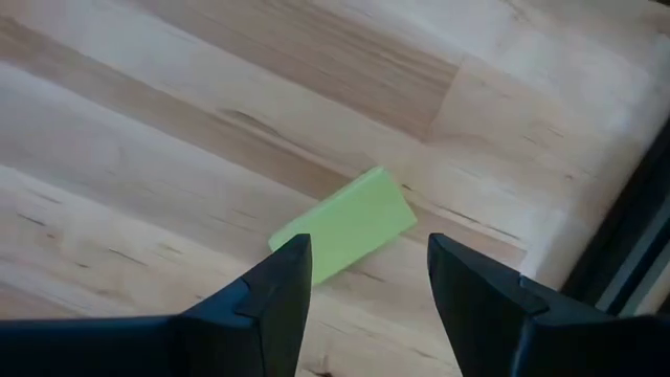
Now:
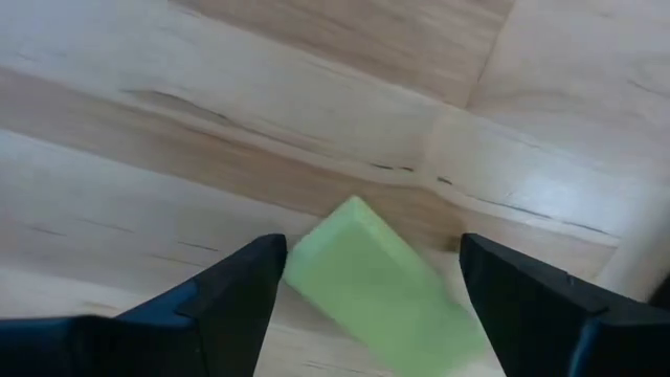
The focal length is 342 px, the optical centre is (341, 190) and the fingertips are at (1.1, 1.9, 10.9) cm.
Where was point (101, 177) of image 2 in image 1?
[194, 160]
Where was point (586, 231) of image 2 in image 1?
[505, 236]
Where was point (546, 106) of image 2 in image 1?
[474, 146]
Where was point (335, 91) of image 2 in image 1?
[343, 123]
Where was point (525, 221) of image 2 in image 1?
[461, 223]
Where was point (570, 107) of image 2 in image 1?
[489, 149]
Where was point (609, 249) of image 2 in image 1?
[522, 251]
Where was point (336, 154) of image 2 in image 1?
[339, 161]
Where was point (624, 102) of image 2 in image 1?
[522, 149]
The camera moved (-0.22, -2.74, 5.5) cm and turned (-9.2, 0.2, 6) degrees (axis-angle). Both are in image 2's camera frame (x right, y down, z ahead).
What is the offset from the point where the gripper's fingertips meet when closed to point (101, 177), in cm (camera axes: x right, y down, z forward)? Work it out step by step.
Match in image 1: (194, 160)
Lens distortion: small
Without the rotation = (194, 160) rotated by (9.2, -0.2, -6) degrees = (184, 120)
Disparity in x = 184 - 101 = 83 px
Pixels from centre = 184 - 341 = -157 px
Depth = (focal length * move right - pixels from centre * move ahead) / disparity = (342 * (-0.22) - (-157) * 5.5) / 83 = (-75.24 - (-863.5)) / 83 = 788.26 / 83 = 9.5 cm
Right of the camera = (x - centre x) * depth / focal length = (101 - 341) * 9.5 / 342 = -6.7 cm
Down from the camera = (y - centre y) * depth / focal length = (177 - 190) * 9.5 / 342 = -0.4 cm
Offset = (right, down, depth) - fingertips = (-6.7, -0.4, 9.5) - (1.1, 1.9, 10.9) = (-7.8, -2.3, -1.4) cm
Would closing now pinch that exact spot? no
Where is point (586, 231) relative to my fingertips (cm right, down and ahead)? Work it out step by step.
Match in image 1: (505, 236)
Lens distortion: small
Without the rotation = (505, 236) rotated by (9.2, -0.2, -6) degrees = (504, 164)
Disparity in x = 504 - 586 = -82 px
Pixels from centre = 504 - 341 = 163 px
Depth = (focal length * move right - pixels from centre * move ahead) / disparity = (342 * (-0.22) - 163 * 5.5) / (-82) = (-75.24 - 896.5) / (-82) = -971.74 / (-82) = 11.9 cm
Right of the camera: about 8.7 cm
Down from the camera: about 1.5 cm
Offset = (right, down, depth) - fingertips = (8.7, 1.5, 11.9) - (1.1, 1.9, 10.9) = (7.6, -0.4, 1.0) cm
Would closing now pinch that exact spot? no
